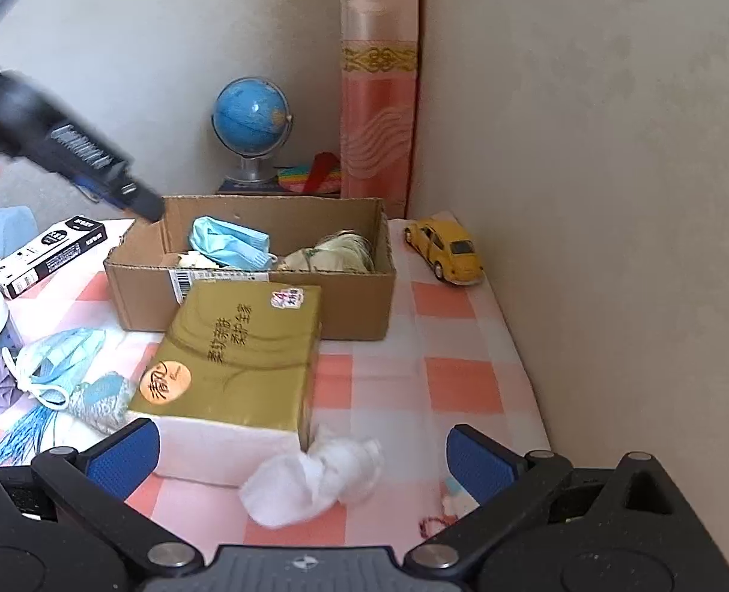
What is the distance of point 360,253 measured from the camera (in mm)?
435

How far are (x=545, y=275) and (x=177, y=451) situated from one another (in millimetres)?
286

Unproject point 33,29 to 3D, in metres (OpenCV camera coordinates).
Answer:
(-1.005, -0.882, 0.936)

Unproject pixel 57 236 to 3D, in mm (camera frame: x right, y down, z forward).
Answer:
(-369, -79, 448)

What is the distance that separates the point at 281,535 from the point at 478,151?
1.469 feet

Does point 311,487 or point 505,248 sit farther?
point 505,248

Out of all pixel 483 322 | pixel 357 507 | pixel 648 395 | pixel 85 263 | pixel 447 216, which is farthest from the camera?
pixel 447 216

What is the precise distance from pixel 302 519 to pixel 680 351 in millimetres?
198

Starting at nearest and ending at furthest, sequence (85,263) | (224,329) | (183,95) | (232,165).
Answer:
(224,329), (85,263), (183,95), (232,165)

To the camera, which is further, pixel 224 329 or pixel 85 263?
pixel 85 263

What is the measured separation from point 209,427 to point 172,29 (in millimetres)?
1268

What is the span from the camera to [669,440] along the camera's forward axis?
17.0 cm

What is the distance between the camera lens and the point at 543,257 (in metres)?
0.33

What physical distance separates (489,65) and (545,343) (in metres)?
0.32

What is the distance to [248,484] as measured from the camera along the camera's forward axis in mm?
187

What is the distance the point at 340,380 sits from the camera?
1.050ft

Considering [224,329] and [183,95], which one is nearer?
[224,329]

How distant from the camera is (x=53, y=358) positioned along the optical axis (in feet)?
0.83

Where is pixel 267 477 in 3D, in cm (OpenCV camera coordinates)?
(-4.3, 8.3, 18.9)

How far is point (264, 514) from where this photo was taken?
0.19 meters

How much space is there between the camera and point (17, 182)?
1.22 m

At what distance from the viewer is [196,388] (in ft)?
0.73

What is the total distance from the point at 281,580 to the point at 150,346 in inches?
13.05
